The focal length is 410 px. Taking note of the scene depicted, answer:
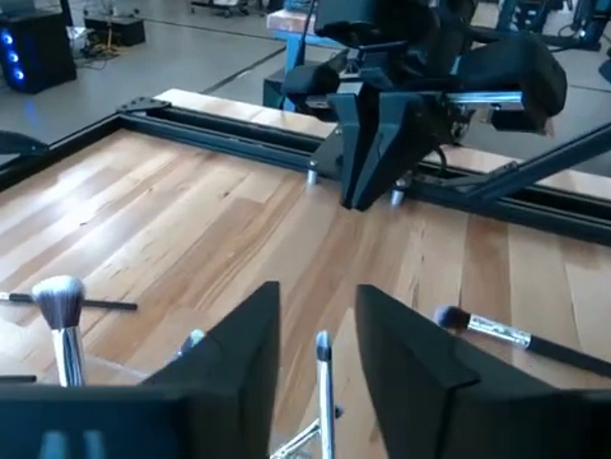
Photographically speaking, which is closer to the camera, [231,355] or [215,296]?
[231,355]

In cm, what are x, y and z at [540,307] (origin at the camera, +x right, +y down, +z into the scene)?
(20.7, 6.9, 37.0)

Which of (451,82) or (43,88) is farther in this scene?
(43,88)

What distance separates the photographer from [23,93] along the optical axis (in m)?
2.770

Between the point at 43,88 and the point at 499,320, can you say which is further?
the point at 43,88

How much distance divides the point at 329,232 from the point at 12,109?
2975 millimetres

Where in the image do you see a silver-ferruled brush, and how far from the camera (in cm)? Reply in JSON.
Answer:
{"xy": [321, 381], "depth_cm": 16.9}

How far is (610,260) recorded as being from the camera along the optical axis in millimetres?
434

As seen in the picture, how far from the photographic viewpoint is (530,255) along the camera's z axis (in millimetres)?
432

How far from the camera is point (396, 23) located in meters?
0.238

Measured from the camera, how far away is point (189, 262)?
0.383 metres

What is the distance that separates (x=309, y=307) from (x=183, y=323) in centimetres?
10.4

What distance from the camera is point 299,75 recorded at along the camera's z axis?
1.048 feet

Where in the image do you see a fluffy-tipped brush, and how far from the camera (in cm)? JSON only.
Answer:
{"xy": [63, 313], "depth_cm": 19.2}

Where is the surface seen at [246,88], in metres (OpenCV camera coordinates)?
(-0.441, -1.036, 3.034)

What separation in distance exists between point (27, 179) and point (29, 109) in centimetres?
266.6

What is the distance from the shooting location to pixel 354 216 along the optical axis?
1.529 ft

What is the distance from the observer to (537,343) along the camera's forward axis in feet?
1.074

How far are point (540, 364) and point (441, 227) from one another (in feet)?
0.582
